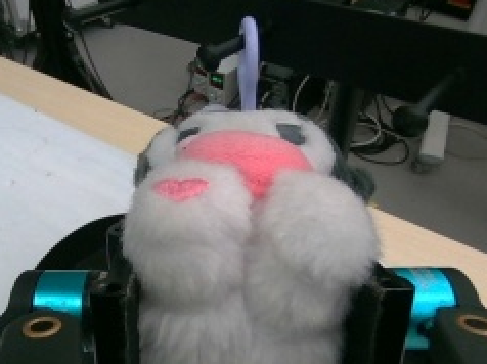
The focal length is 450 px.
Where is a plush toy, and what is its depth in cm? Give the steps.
Pixel: (252, 248)
Opposite edges: (134, 269), (371, 269)
Apparent size = 371 - 134 = 237 px
Physical size: about 4.3 cm
Depth = focal length * physical size / apparent size = 450 * 4.3 / 237 = 8.2 cm
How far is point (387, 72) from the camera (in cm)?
14.8
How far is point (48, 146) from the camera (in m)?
0.436
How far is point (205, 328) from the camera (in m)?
0.079
